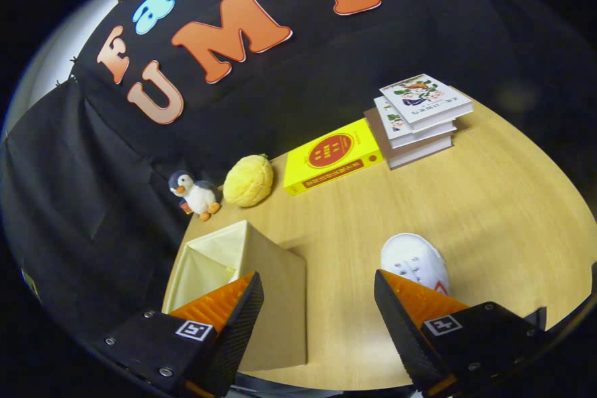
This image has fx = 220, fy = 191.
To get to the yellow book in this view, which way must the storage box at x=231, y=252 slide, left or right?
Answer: right
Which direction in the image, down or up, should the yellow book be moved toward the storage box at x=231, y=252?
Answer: down
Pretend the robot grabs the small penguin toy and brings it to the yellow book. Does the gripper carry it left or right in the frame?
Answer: right
